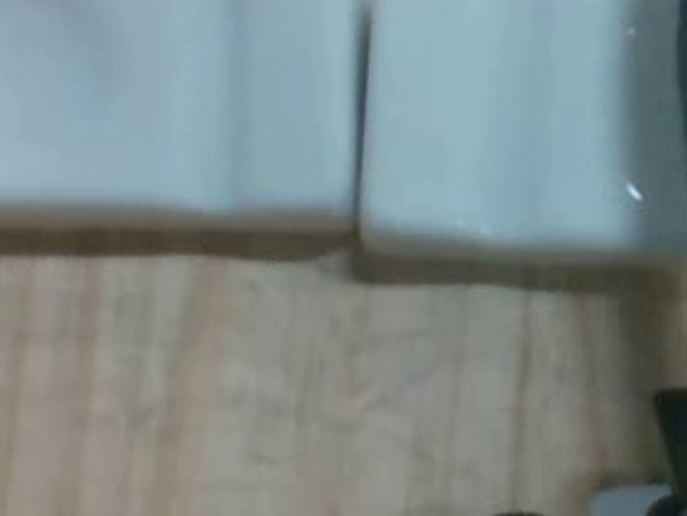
Prompt: I'd like the distance from the camera to the surface at x=92, y=165.
Response: I'd say 9.5 inches.

Prompt: The surface at x=365, y=10 is how far from the camera?
Response: Looks like 9.4 inches.

Prompt: Distance of the surface at x=92, y=165 relative to the surface at x=365, y=10?
Response: I'd say 2.0 inches.

Prompt: Next: the surface at x=519, y=509 or the surface at x=683, y=425, which is closer to the camera?
Response: The nearer one is the surface at x=683, y=425.

